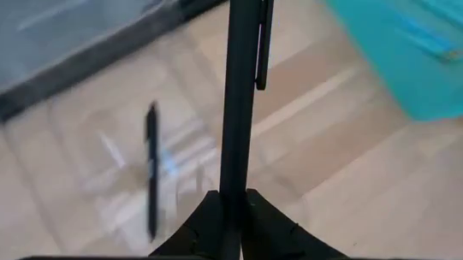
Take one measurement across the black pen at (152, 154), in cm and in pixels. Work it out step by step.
True span ≈ 14.4 cm
Edges: (151, 105), (154, 238)
Span in the image = √((154 − 151)² + (238 − 105)²) = 133 px
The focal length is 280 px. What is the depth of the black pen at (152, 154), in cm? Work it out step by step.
Distance = focal length × true span ÷ span in the image = 280 × 14.4 ÷ 133 = 30.3 cm
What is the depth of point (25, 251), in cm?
28.0
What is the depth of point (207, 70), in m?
0.325
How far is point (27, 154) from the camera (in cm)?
29.6
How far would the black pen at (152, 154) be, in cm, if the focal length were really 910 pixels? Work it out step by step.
Distance = focal length × true span ÷ span in the image = 910 × 14.4 ÷ 133 = 98.5 cm
